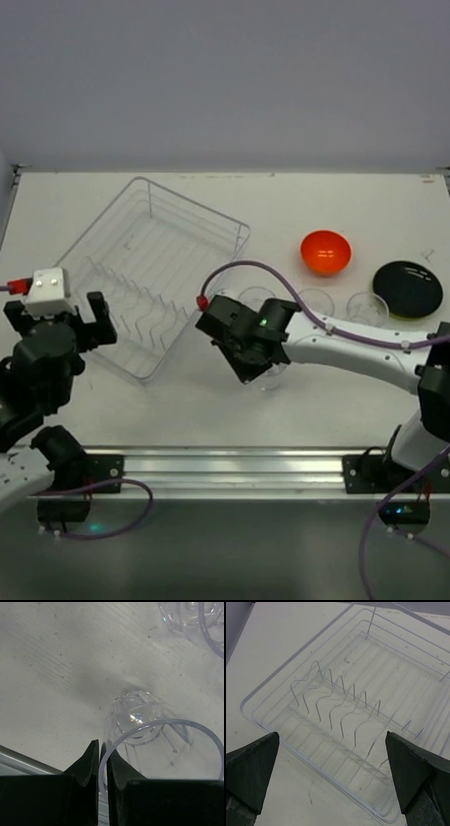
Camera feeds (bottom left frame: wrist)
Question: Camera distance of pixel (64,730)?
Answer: 9 in.

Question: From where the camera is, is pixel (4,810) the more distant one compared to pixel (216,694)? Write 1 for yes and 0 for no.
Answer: 0

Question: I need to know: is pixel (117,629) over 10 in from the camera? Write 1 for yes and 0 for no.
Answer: 0

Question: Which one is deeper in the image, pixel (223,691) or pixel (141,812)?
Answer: Pixel (223,691).

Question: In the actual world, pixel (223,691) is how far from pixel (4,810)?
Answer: 10 in.

